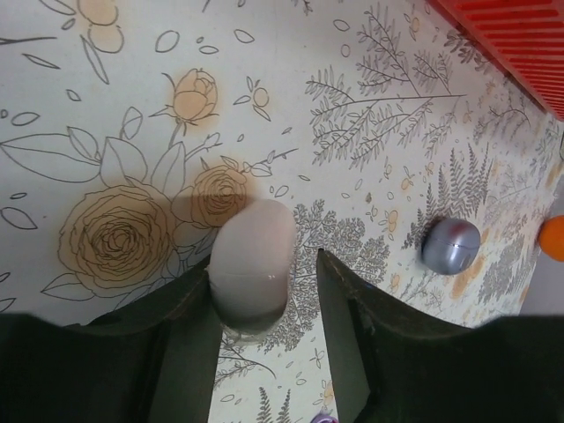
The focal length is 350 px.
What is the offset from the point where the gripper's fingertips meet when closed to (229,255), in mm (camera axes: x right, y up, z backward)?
(-12, 6, 51)

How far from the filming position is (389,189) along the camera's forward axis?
8.91 inches

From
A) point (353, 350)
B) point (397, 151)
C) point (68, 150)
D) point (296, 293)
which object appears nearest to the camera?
point (353, 350)

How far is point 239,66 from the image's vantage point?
13.2 centimetres

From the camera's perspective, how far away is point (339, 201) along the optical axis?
195mm

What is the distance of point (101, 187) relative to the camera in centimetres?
11.2

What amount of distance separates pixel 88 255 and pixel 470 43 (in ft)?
0.896

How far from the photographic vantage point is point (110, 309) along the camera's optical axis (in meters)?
0.125

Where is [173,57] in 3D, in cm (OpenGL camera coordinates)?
(-3.4, 5.3, -11.5)

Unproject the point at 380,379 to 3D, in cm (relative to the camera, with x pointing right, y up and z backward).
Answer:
(1.9, -3.0, -6.2)

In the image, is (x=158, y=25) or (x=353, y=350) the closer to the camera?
(x=353, y=350)

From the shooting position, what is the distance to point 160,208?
12.7cm

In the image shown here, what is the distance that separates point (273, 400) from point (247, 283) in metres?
0.145

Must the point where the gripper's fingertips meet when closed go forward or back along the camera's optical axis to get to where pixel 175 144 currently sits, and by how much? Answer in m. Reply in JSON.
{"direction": "back", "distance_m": 0.025}

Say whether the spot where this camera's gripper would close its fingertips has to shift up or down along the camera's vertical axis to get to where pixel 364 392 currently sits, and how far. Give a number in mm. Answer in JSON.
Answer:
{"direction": "down", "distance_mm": 19}

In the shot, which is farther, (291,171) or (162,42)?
(291,171)

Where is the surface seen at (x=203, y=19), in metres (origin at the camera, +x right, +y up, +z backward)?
(-0.025, 0.067, -0.118)

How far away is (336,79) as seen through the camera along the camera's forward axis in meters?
0.167

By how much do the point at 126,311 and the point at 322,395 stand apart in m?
0.208

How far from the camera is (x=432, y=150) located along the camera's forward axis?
9.78 inches

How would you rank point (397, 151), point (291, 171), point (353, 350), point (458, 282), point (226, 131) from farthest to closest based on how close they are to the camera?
point (458, 282), point (397, 151), point (291, 171), point (226, 131), point (353, 350)

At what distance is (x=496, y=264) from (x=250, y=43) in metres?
0.456

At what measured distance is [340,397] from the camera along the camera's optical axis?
0.097m

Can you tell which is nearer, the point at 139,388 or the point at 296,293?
the point at 139,388

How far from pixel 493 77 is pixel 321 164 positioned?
208 mm

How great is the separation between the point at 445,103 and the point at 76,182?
0.778 ft

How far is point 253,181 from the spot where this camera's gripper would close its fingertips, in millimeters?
34
